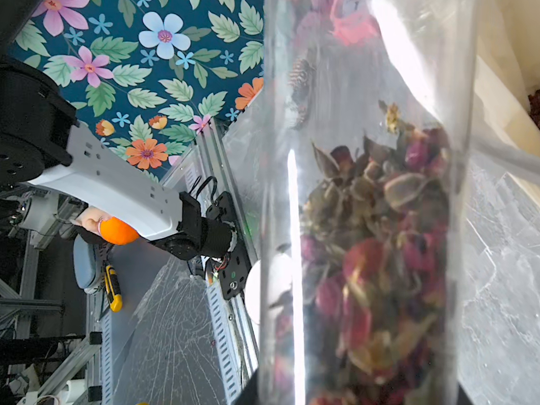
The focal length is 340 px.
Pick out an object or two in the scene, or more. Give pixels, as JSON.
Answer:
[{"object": "dried flower tea", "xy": [376, 288]}]

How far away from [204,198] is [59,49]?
35.0 cm

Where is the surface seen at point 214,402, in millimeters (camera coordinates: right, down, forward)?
(-82, 308, 609)

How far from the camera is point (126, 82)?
0.756 metres

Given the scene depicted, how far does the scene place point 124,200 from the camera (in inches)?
18.83

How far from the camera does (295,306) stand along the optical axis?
67mm

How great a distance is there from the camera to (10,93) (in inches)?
13.80

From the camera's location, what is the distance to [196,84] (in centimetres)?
78.7

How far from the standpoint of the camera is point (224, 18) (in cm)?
70.0

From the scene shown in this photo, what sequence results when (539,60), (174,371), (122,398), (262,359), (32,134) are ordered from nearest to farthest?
(262,359) < (539,60) < (32,134) < (174,371) < (122,398)

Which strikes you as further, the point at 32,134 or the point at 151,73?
the point at 151,73

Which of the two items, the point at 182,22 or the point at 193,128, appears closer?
the point at 182,22

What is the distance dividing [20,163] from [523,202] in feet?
1.659

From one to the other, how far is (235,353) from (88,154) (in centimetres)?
36.2

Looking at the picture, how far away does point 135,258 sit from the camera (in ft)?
3.096

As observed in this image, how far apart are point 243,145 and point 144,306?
0.410 m

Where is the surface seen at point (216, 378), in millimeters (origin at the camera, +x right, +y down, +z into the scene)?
(-82, 277, 620)

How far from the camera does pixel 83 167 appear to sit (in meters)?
0.420
